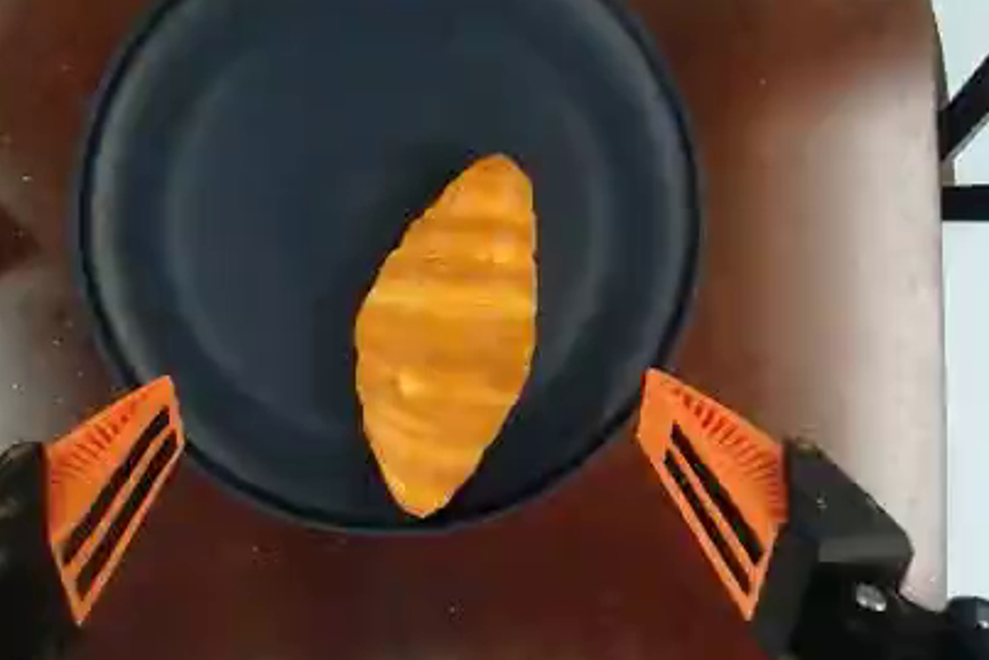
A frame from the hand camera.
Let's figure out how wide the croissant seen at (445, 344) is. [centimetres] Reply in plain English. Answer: In reality, the croissant seen at (445, 344) is 6.9 centimetres wide.
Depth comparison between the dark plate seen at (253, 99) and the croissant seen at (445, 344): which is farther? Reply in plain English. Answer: Of the dark plate seen at (253, 99) and the croissant seen at (445, 344), the one with the larger depth is the dark plate.
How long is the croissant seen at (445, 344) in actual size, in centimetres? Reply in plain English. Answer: Taking its longest dimension, the croissant seen at (445, 344) measures about 12.3 centimetres.
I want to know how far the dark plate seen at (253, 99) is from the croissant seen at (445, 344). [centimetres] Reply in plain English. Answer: Straight-line distance, the dark plate seen at (253, 99) to the croissant seen at (445, 344): 13.2 centimetres.
